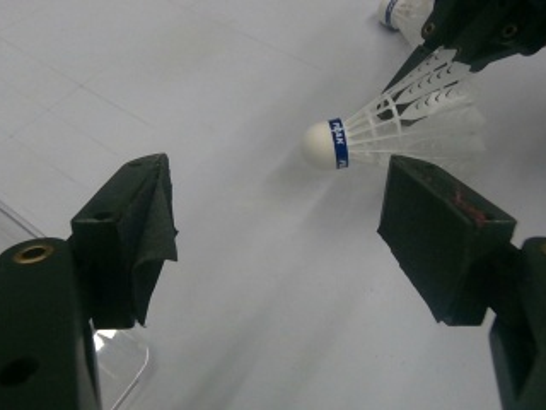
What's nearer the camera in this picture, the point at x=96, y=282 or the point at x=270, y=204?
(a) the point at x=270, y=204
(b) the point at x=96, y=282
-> b
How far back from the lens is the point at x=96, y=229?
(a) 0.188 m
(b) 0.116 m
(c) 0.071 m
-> c
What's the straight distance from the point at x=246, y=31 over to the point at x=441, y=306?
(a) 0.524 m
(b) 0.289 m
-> b
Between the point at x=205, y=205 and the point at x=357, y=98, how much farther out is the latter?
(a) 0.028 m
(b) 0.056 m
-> b
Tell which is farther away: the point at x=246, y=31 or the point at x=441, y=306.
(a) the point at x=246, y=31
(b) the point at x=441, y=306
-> a
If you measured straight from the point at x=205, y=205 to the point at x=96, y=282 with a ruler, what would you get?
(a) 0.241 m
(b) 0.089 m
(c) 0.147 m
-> c
